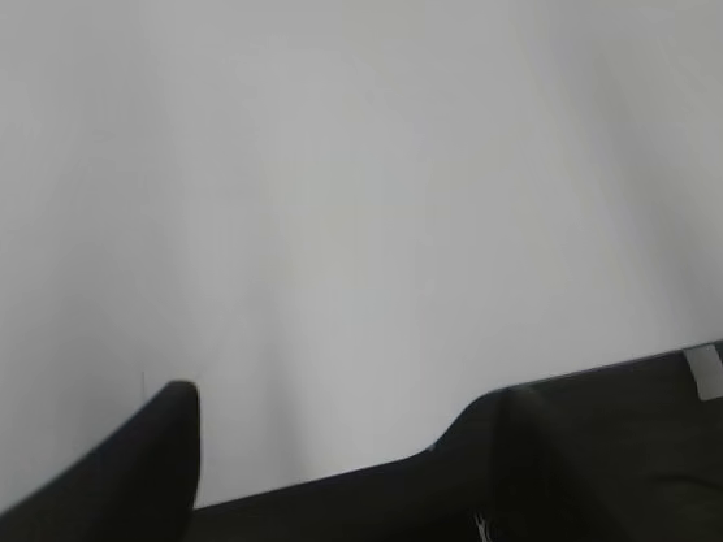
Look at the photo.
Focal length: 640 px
Prompt: Tell me the distance from the camera to the spot at column 104, row 92.
(a) 78 centimetres
(b) 41 centimetres
Response: (b)

Prompt: How far apart are the spot at column 458, row 196 and the spot at column 195, row 226 in real space, point to point?
(a) 16 centimetres
(b) 10 centimetres
Response: (a)

Prompt: How far from the camera would you say the spot at column 369, row 278 is?
(a) 24 centimetres
(b) 15 centimetres
(c) 38 centimetres
(d) 61 centimetres
Response: (c)

